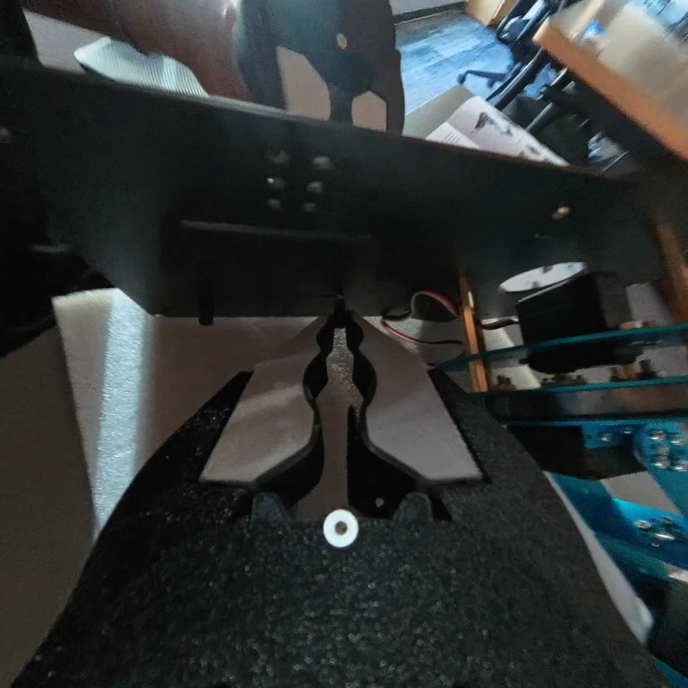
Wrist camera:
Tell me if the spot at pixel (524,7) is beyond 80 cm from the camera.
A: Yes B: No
A
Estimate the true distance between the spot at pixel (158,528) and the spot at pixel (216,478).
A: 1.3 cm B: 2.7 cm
A
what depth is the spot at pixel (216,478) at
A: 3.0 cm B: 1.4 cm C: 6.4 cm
C
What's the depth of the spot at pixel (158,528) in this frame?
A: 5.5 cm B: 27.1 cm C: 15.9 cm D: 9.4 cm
A
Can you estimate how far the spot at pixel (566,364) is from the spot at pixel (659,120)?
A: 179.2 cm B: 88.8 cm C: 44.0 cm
B
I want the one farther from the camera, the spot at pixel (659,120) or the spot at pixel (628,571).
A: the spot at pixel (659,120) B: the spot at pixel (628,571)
A
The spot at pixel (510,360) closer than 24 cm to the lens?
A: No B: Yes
B
